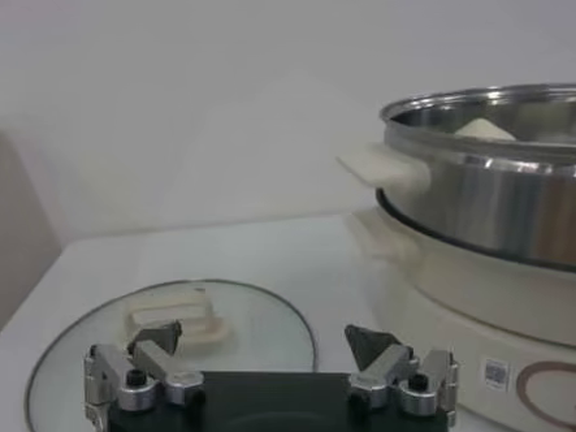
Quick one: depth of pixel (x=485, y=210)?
Pixel (x=485, y=210) is at a depth of 10.9 inches.
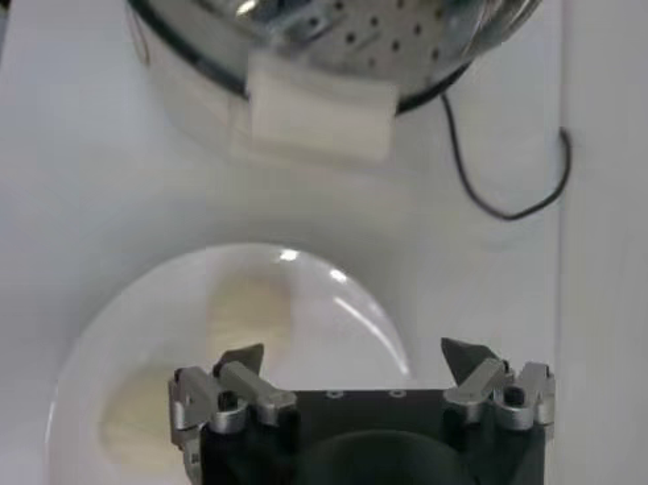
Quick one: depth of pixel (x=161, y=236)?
Pixel (x=161, y=236) is at a depth of 15.6 inches.
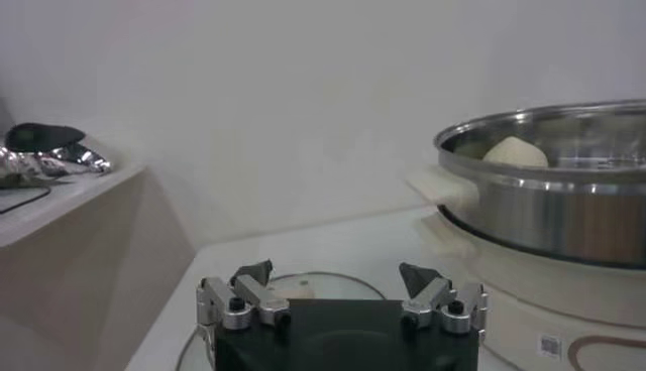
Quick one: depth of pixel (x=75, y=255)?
Pixel (x=75, y=255) is at a depth of 28.4 inches.
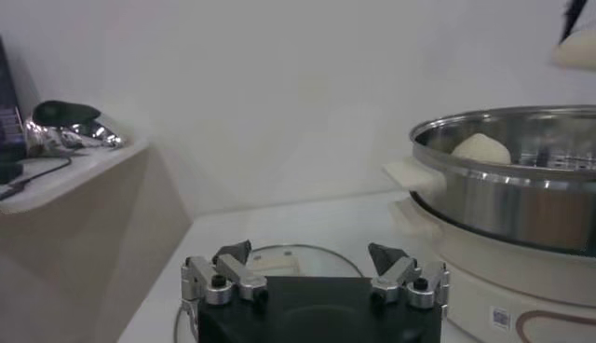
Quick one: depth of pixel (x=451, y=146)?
Pixel (x=451, y=146) is at a depth of 17.8 inches.
